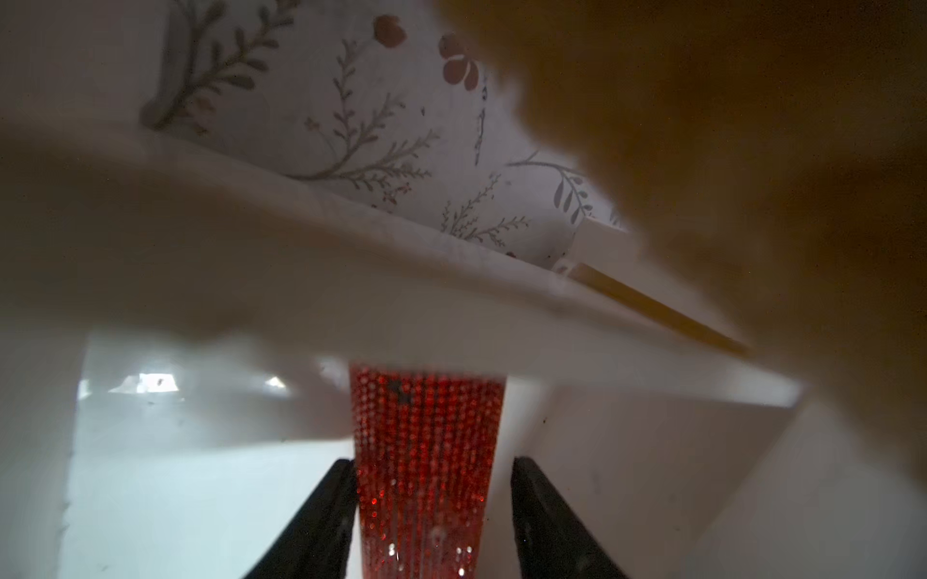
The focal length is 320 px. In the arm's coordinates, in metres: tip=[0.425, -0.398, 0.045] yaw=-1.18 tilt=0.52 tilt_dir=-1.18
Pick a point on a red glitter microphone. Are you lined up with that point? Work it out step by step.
Red glitter microphone: pixel (426, 451)
Going straight down, the gripper lands at: (394, 388)
Offset right in the picture ≈ -0.008 m (measured parallel to the ground, though from here the point appears right of the landing spot)
Offset up in the picture ≈ 0.022 m (measured parallel to the ground, though from here the point appears below the landing spot)
Picture right, in the arm's axes = (cos(yaw), sin(yaw)) = (cos(-1.18), sin(-1.18)) = (0.381, -0.925)
Picture up, in the arm's axes = (-sin(yaw), cos(yaw)) = (0.925, 0.381)
Move = offset right × picture right + offset up × picture up = -0.008 × (0.381, -0.925) + 0.022 × (0.925, 0.381) = (0.017, 0.016) m
Goal = tip + move = (0.425, -0.398) + (0.017, 0.016) = (0.442, -0.382) m
Length of the move = √(0.017² + 0.016²) = 0.023 m
Lined up (within 0.02 m)? 0.023 ≥ 0.02, so no
